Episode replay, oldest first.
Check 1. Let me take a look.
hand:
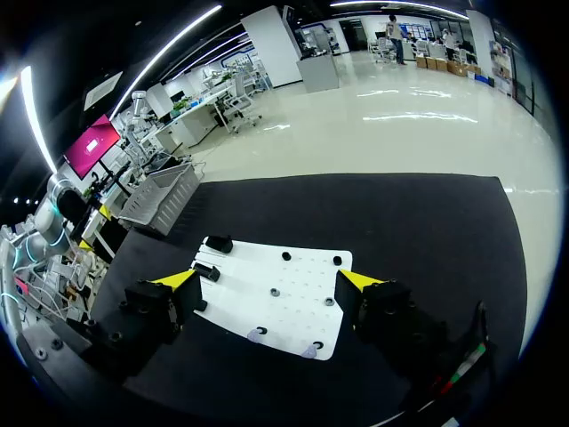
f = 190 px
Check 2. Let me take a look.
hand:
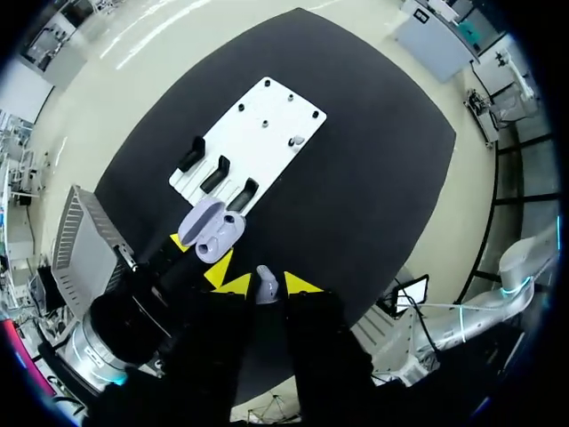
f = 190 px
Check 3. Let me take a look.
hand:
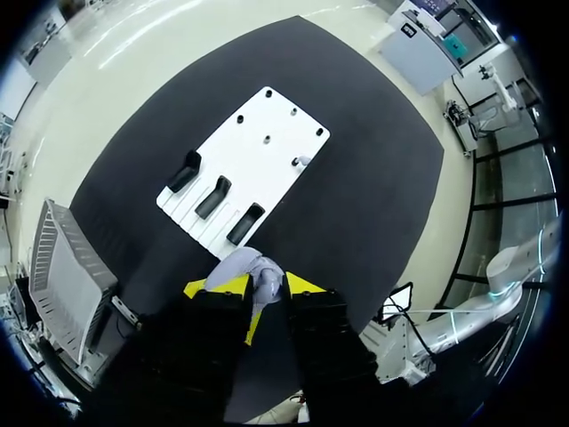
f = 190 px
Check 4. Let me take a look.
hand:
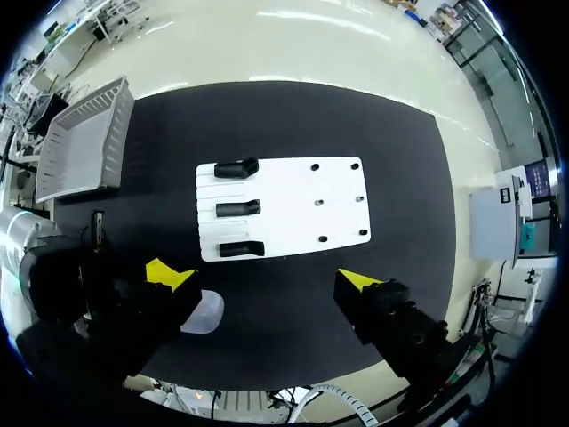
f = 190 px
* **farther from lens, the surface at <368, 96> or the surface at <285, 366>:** the surface at <368, 96>
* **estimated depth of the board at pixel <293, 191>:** 0.31 m
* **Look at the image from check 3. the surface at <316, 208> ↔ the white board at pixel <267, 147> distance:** 0.13 m
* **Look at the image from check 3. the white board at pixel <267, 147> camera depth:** 0.30 m
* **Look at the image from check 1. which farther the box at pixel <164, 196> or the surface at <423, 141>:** the surface at <423, 141>
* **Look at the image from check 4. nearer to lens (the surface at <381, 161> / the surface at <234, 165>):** the surface at <234, 165>
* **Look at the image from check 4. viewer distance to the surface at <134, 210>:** 0.28 m
